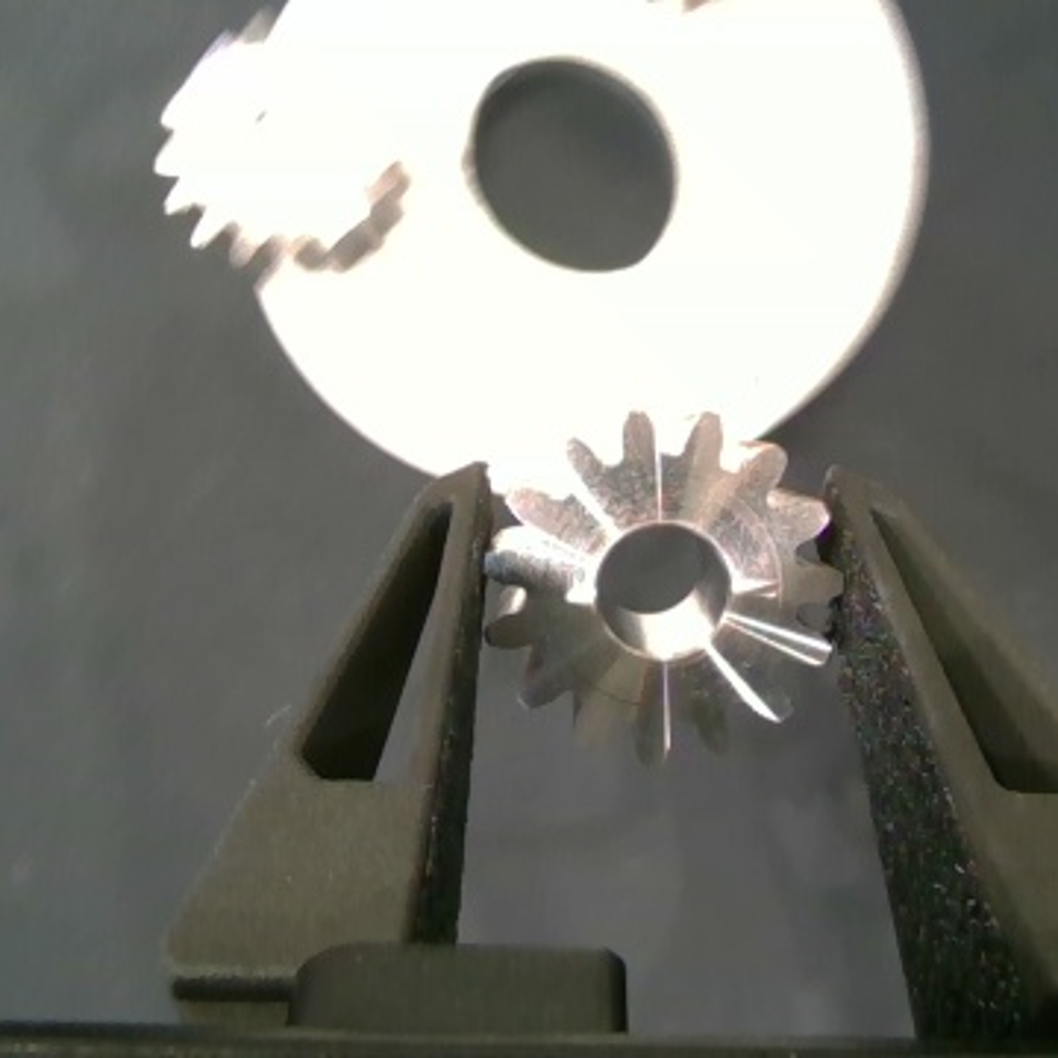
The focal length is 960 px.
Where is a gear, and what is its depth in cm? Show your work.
Position in the image: (662, 650)
Edges: (509, 587), (839, 587)
Apparent size = 839 - 509 = 330 px
Actual size ≈ 3.8 cm
Distance = focal length * actual size / apparent size = 960 * 3.8 / 330 = 11.1 cm
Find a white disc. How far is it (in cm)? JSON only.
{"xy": [471, 348], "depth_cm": 20.7}
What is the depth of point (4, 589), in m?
0.211
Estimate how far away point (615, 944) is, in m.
0.216
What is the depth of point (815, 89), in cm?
20.7
